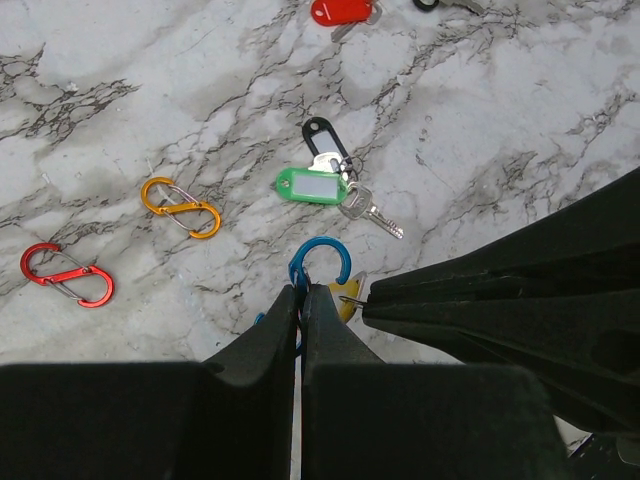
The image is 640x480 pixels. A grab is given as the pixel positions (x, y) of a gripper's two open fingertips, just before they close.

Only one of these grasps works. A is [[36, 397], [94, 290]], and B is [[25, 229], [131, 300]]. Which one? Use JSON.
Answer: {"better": "B", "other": "slips"}

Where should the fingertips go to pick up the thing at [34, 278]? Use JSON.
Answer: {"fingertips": [[44, 328], [108, 233]]}

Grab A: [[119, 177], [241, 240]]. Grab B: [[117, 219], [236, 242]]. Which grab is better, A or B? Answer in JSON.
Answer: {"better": "A", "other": "slips"}

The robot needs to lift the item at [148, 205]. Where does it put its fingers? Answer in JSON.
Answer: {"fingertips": [[120, 202], [239, 216]]}

